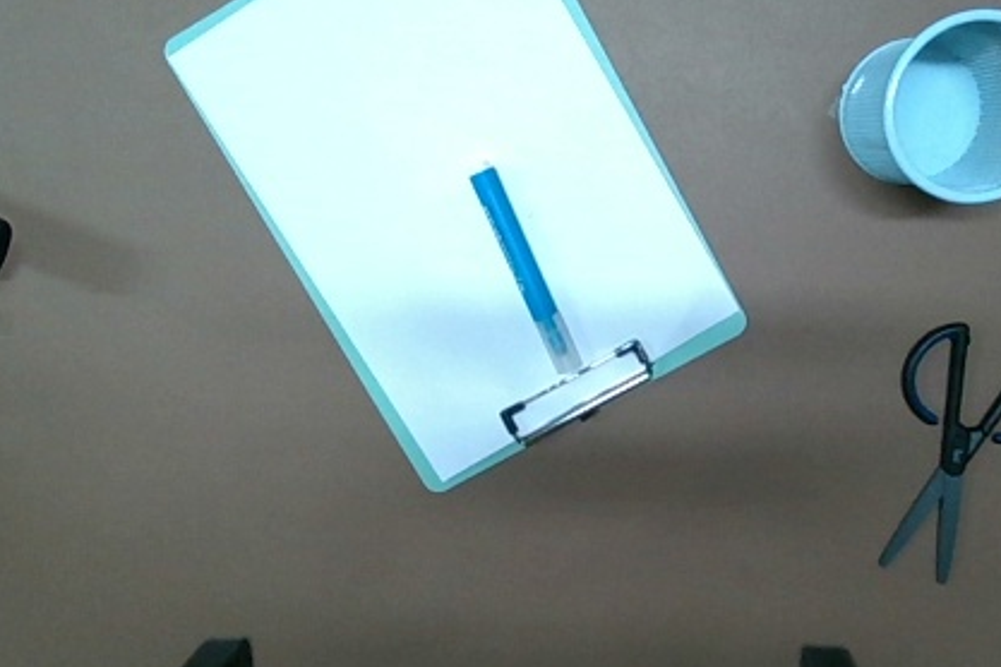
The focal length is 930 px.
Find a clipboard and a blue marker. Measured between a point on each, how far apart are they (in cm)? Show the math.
Clipboard: pixel (423, 53), depth ≈ 53.1 cm
Blue marker: pixel (486, 183), depth ≈ 53.0 cm
Difference across the image ≈ 8.3 cm
Depth difference = 53.1 - 53.0 = 0.1 cm
Total distance = sqrt(difference across the image^2 + depth difference^2) = sqrt(8.3^2 + 0.1^2) = 8.3 cm
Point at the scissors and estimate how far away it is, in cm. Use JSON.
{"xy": [961, 442], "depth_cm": 56.4}
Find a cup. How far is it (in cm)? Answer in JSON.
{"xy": [956, 111], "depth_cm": 52.1}
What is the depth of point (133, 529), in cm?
58.6
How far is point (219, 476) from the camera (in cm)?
57.9
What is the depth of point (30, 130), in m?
0.543
